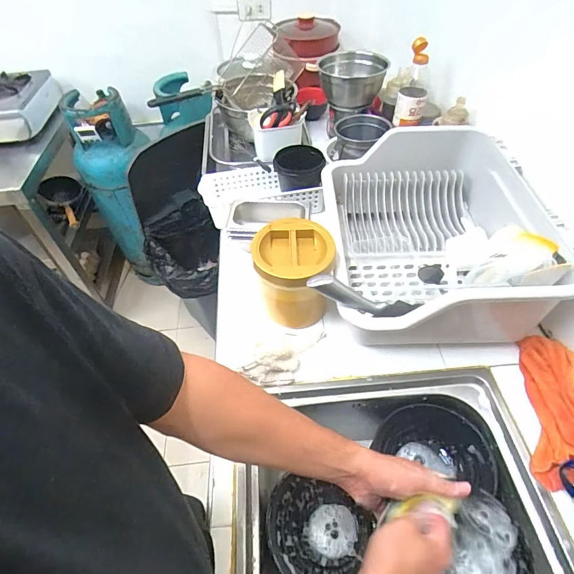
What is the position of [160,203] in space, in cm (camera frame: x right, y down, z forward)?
(-47.2, -31.1, 139.8)

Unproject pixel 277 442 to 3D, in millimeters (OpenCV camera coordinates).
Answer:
(-11, 176, 426)

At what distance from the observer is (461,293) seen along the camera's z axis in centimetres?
50.4

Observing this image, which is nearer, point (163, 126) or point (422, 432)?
point (422, 432)

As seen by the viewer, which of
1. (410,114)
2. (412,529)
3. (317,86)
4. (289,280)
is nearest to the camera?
(412,529)

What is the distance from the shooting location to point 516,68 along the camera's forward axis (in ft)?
3.078

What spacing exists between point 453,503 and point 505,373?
0.275 meters

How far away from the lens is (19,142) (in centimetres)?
130.5

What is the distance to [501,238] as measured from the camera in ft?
1.896

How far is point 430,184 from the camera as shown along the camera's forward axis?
826mm

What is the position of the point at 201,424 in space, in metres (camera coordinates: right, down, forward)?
(-0.091, 0.146, 0.401)

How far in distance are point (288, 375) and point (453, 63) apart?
2.649 ft

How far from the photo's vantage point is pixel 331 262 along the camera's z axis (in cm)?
61.4

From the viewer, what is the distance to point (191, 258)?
153.6cm

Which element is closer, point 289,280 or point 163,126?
point 289,280

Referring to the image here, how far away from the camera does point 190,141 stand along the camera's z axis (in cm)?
124.6

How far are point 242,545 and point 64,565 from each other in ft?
1.209

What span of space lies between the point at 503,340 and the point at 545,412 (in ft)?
0.395

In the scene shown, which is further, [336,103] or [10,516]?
[336,103]

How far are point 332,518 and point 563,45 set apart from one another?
1185 millimetres

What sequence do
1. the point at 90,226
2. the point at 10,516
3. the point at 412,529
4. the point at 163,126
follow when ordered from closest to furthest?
the point at 10,516
the point at 412,529
the point at 163,126
the point at 90,226

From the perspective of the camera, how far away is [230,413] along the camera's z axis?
0.411 metres

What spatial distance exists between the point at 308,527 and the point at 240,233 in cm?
53.9
